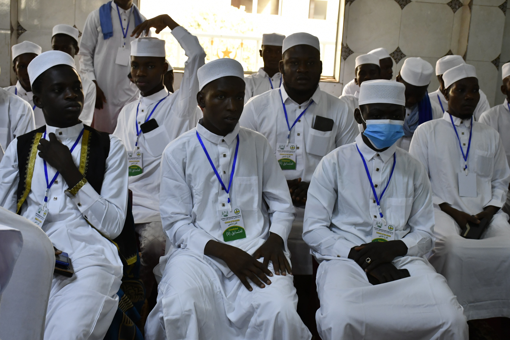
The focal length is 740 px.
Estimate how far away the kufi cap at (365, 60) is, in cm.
498.0
